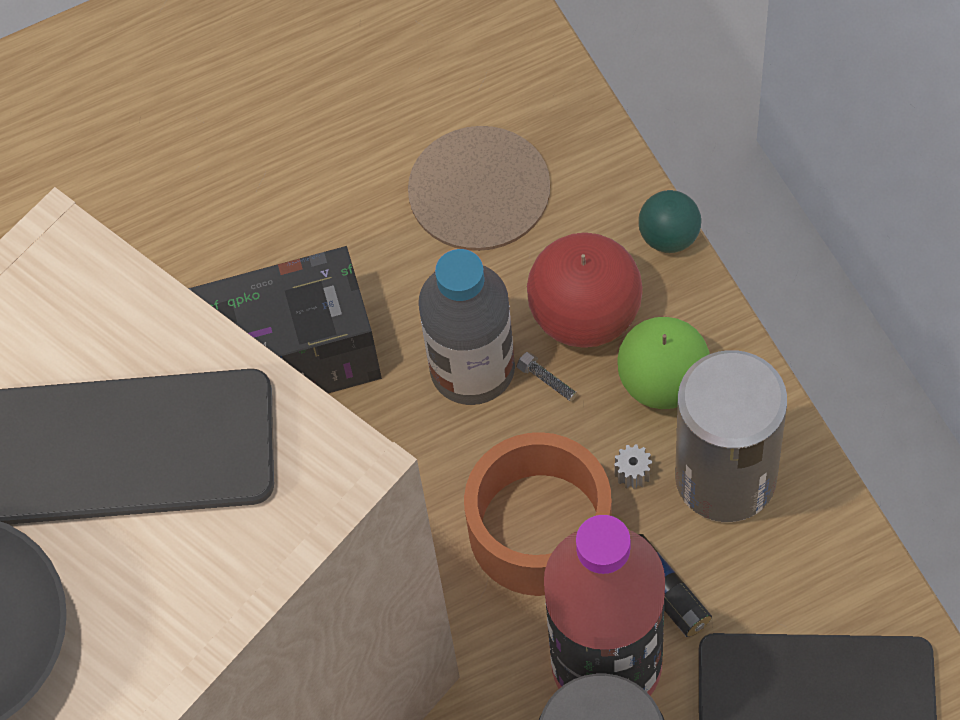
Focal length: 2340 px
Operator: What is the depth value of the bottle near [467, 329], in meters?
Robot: Approx. 1.48 meters
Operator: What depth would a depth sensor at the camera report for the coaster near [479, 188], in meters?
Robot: Approx. 1.63 meters
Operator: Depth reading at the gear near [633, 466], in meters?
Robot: Approx. 1.52 meters
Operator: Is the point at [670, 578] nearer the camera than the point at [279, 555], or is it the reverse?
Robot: The point at [279, 555]
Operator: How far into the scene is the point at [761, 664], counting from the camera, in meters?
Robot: Approx. 1.46 meters
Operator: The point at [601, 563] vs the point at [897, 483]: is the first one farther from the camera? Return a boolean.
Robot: False
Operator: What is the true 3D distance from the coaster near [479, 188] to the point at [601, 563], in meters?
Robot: Approx. 0.42 meters
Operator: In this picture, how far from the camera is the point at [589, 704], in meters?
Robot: Approx. 1.35 meters
